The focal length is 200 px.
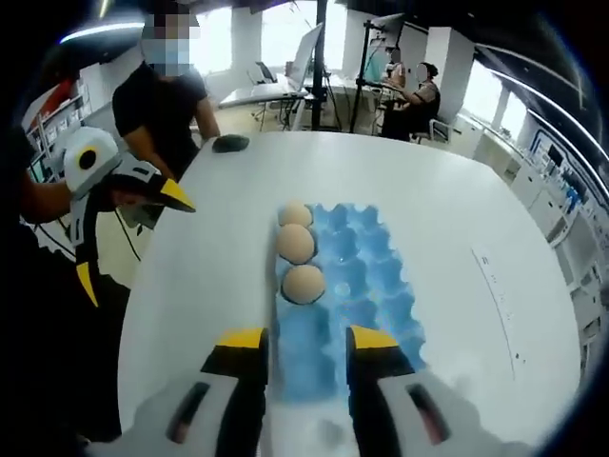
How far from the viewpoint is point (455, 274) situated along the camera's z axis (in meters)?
0.249

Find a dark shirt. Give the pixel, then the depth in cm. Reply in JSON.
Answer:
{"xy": [170, 105], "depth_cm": 44.5}

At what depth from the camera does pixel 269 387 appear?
0.154 meters

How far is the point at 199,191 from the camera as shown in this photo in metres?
0.342

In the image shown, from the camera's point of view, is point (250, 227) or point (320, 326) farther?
point (250, 227)

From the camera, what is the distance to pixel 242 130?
2.324 metres

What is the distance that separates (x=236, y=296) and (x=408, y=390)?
0.689ft

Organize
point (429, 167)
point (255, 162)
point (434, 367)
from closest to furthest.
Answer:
point (434, 367) → point (255, 162) → point (429, 167)

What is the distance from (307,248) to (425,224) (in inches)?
9.48

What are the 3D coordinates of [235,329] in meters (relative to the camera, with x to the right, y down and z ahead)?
(-0.078, 0.103, 0.191)

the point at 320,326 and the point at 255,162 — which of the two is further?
the point at 255,162

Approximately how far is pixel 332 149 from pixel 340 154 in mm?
33

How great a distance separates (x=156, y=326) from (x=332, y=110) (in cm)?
214.9

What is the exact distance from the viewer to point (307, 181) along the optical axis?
1.220 feet

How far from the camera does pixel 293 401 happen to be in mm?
125

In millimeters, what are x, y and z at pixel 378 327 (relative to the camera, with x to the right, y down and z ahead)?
(70, 90, 173)

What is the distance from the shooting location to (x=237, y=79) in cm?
303.3

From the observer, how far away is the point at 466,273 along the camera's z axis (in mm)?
249
